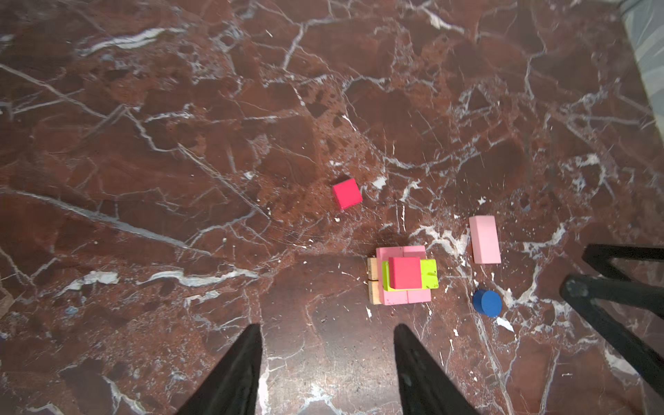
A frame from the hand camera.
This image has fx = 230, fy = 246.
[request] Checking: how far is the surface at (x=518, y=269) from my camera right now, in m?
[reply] About 0.332 metres.
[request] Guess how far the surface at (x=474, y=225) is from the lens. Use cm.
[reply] About 32.2 centimetres.
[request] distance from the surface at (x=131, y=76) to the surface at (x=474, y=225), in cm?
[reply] About 48.6 centimetres.
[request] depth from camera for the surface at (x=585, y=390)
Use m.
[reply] About 0.313 metres.
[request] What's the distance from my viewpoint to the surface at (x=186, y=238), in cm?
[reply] About 27.0 centimetres.
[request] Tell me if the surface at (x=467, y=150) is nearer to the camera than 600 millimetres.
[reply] Yes.
